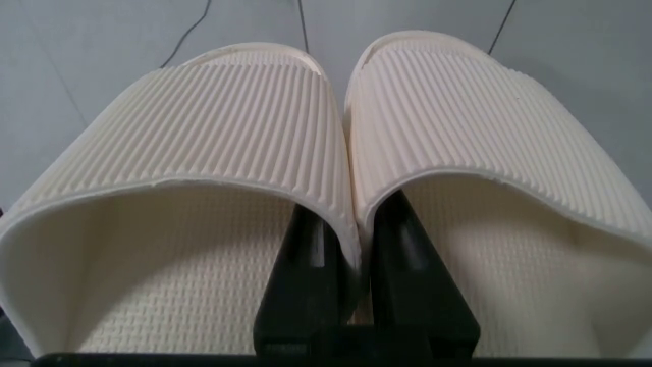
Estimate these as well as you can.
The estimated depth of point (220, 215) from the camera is 13.5 centimetres.
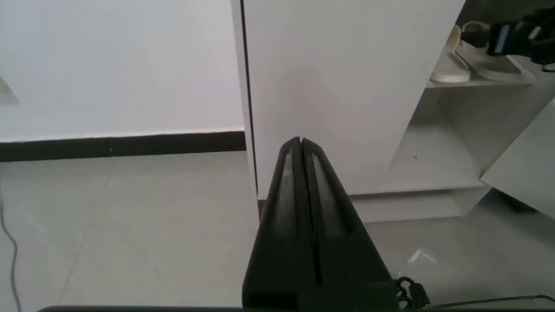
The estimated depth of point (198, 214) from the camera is 74.0 centimetres.
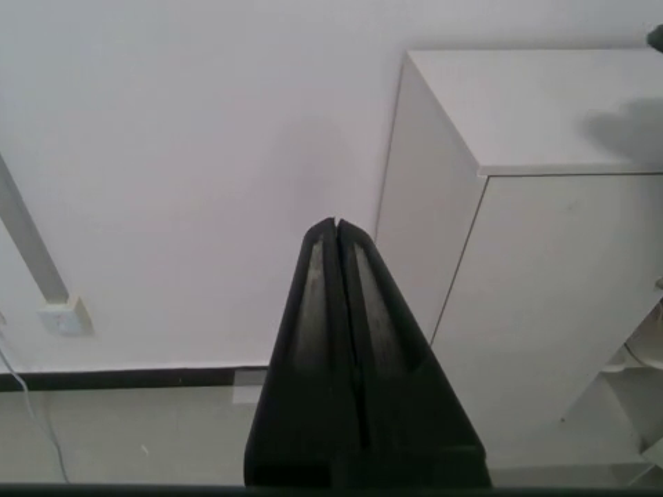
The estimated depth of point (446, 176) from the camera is 46.9 centimetres.
